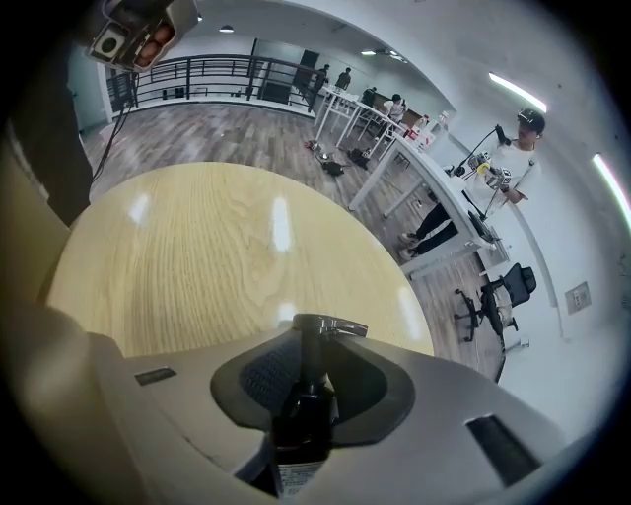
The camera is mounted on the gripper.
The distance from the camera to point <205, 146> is 130 cm.
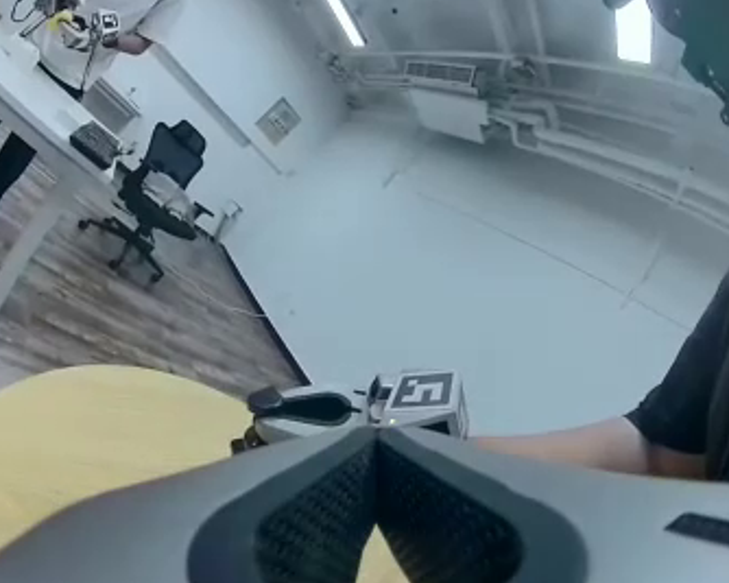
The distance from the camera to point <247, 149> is 453 cm.
